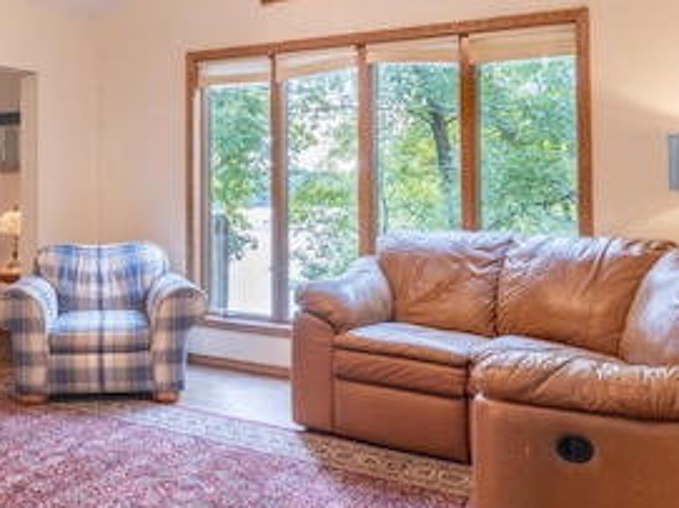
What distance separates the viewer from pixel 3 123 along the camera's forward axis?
5713 mm

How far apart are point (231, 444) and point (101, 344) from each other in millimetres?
989

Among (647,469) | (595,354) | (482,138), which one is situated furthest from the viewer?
(482,138)

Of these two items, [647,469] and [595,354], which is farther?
[595,354]

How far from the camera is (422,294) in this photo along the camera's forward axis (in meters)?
4.05

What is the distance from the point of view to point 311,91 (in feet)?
15.6

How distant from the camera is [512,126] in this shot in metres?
4.37

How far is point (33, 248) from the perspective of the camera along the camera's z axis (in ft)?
15.9

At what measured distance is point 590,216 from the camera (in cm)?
422

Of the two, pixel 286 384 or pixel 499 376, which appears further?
pixel 286 384

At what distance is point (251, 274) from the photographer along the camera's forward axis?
198 inches

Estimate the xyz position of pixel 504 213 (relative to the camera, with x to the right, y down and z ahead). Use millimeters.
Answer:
(890, -255, 4413)

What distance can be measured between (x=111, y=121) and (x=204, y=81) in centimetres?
85

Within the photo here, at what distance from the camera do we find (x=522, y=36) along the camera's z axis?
4.28 meters

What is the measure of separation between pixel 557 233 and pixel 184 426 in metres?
2.26

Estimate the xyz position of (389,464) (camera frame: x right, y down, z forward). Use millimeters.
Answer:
(177, 883, 3392)

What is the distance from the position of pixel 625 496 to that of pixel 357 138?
2.92 m

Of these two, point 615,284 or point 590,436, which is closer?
point 590,436

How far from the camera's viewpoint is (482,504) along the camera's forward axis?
2267 mm

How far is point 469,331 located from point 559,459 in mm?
1746

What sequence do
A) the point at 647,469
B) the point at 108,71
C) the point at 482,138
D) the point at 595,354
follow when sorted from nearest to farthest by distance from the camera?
1. the point at 647,469
2. the point at 595,354
3. the point at 482,138
4. the point at 108,71

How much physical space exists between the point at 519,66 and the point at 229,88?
188cm

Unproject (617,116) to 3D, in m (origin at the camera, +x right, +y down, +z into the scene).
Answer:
(1.40, -0.75, 4.13)
